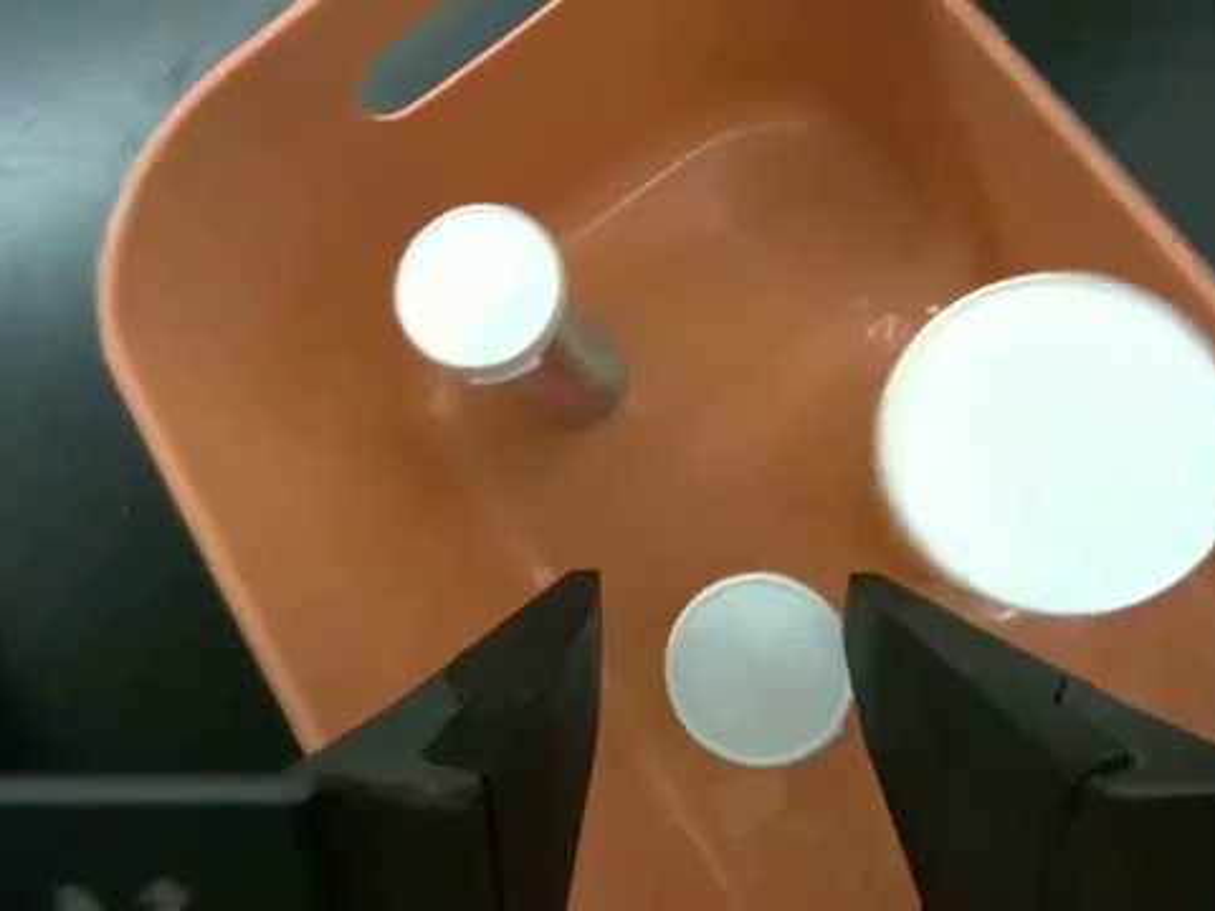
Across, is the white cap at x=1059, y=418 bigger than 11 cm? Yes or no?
No
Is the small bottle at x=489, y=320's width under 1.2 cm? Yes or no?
No
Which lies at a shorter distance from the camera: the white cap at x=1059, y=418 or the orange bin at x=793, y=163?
The white cap
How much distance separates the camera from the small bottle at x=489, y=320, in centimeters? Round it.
13 cm
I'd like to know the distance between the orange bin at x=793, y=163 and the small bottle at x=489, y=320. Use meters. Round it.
0.09 m
